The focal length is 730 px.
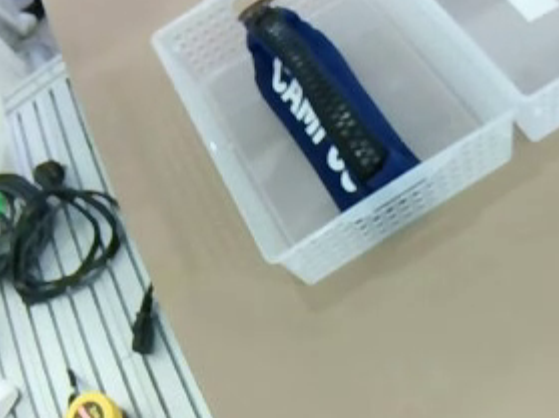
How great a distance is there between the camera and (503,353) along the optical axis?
1.603 feet

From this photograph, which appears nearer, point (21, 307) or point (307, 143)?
point (307, 143)

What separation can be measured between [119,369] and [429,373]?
0.392 meters

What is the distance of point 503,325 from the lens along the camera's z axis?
499 mm

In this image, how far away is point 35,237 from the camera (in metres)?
0.891

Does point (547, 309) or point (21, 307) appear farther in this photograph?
point (21, 307)

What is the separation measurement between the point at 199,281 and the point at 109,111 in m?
0.248

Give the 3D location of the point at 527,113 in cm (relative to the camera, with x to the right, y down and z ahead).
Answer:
(17.9, -7.2, 50.8)

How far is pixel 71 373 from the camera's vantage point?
31.02 inches

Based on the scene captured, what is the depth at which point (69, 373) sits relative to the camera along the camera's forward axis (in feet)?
2.591

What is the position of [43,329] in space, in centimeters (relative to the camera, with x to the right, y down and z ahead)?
(-28.5, 13.8, 83.3)

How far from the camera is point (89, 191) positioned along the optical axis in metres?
0.903

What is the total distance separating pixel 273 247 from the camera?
1.720 feet

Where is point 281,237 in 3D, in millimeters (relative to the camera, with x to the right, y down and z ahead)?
(1, 22, 568)

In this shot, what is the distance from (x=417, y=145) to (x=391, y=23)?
14.5 centimetres

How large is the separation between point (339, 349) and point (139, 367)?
0.998 feet

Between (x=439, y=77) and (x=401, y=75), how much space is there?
3.6cm

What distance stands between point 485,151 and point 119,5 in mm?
518

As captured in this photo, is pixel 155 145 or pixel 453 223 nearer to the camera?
pixel 453 223

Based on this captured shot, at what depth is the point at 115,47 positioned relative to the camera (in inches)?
31.92

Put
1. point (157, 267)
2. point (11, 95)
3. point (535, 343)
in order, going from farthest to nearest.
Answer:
point (11, 95), point (157, 267), point (535, 343)

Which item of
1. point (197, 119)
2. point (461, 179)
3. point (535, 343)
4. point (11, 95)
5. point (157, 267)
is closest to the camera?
point (535, 343)

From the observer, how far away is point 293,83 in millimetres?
606
